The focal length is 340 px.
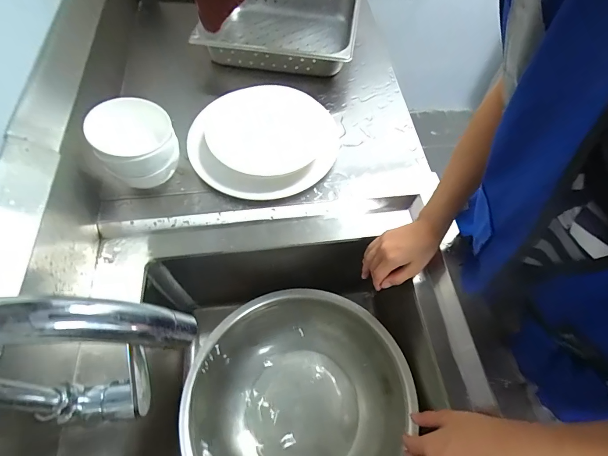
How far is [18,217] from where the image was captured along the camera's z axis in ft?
1.57

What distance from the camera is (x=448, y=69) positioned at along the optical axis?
1.71 metres

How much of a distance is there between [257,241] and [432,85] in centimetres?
160.0

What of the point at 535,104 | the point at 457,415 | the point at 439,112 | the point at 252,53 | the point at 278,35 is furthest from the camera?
the point at 439,112

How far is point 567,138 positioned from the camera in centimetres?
19.6

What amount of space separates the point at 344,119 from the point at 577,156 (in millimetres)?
511

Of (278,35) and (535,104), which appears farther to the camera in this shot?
(278,35)

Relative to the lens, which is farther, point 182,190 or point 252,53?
point 252,53

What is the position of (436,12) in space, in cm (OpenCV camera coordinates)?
(56.0, -91.0, 144.5)

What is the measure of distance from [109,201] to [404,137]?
1.721 ft

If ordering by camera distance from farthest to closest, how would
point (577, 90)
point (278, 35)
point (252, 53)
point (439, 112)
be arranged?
point (439, 112) > point (278, 35) > point (252, 53) > point (577, 90)

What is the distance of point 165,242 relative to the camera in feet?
1.77

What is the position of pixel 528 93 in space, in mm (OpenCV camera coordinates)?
(146, -87, 223)

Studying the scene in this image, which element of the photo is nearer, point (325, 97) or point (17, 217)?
point (17, 217)

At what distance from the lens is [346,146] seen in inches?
24.45

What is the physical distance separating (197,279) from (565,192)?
566mm

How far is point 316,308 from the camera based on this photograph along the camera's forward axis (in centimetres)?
65.5

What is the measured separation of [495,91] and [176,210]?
0.47 m

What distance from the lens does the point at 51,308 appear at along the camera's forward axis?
163 mm

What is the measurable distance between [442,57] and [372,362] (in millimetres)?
1568

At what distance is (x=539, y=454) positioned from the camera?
0.31 meters

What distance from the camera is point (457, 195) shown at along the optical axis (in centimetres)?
46.0

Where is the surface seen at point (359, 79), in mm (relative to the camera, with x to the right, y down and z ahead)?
(121, -322, 743)
